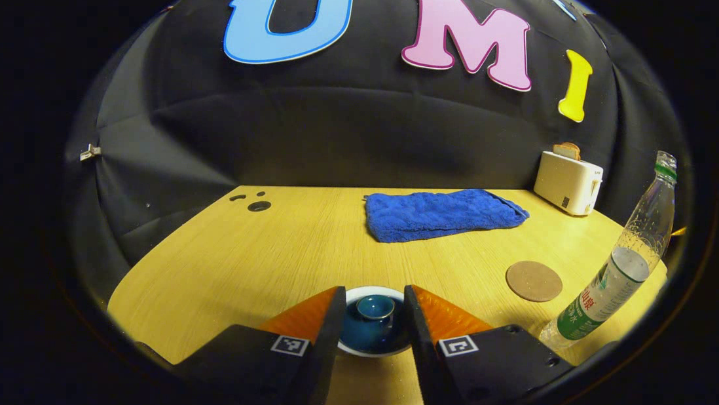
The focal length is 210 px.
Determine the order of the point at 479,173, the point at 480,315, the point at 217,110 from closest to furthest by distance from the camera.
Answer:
the point at 480,315 → the point at 217,110 → the point at 479,173

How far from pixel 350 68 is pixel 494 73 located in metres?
0.342

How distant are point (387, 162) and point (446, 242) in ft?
0.916

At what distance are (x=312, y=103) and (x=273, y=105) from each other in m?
0.095

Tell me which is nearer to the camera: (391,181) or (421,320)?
(421,320)

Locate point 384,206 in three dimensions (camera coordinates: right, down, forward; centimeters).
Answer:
(4.8, 0.8, 42.1)

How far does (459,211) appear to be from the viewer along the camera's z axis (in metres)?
0.402

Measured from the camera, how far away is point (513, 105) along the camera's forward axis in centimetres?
38.5

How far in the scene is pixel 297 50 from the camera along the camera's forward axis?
0.318 metres

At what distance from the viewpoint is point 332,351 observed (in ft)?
0.245

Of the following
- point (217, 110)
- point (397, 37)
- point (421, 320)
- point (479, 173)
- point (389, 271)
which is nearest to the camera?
point (421, 320)

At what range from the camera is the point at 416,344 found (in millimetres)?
79

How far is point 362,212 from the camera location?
18.30 inches

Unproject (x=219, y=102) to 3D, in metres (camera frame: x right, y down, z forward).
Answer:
(-0.353, -0.271, 0.382)

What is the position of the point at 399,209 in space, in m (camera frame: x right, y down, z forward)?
(0.075, 0.015, 0.397)

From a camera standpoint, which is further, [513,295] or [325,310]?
[513,295]

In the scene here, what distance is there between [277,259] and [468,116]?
0.523 metres

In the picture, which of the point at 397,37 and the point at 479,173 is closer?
the point at 397,37

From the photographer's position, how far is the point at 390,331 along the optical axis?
0.115 metres

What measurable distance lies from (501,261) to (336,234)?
28.3 cm

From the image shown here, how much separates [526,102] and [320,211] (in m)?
0.628

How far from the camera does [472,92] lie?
1.247ft

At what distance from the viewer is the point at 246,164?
520 millimetres
